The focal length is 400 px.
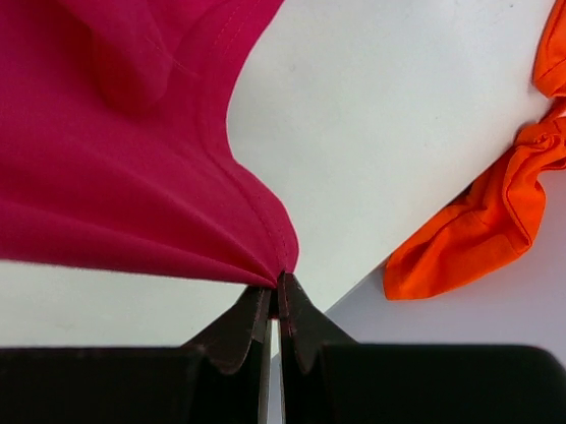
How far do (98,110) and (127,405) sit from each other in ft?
0.572

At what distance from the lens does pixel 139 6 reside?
0.166 metres

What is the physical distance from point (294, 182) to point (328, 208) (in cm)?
4.4

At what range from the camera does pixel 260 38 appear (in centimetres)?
20.1

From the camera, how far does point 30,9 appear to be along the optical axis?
149 millimetres

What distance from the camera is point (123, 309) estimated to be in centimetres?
26.8

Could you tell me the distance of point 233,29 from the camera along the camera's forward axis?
0.632ft

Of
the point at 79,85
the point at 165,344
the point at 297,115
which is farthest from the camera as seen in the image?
the point at 165,344

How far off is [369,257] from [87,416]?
13.78 inches

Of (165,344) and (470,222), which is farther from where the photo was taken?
(470,222)

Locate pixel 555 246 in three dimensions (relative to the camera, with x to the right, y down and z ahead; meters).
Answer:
(0.252, 0.032, 0.373)

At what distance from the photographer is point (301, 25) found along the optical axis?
208mm

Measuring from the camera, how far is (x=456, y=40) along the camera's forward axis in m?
0.260

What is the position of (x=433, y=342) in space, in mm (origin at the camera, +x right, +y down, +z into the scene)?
(148, 128, 393)

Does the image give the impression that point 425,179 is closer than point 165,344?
No

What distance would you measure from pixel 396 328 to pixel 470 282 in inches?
3.56

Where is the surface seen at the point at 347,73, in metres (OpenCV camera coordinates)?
(0.038, -0.081, 0.238)

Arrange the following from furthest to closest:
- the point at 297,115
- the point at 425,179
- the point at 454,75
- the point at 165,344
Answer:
the point at 425,179 > the point at 165,344 > the point at 454,75 > the point at 297,115

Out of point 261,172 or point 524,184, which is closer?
point 261,172

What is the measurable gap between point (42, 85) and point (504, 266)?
40.0cm

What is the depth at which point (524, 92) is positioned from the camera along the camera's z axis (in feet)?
1.063

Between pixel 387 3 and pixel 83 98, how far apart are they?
16.5 cm

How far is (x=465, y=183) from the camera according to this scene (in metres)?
0.365
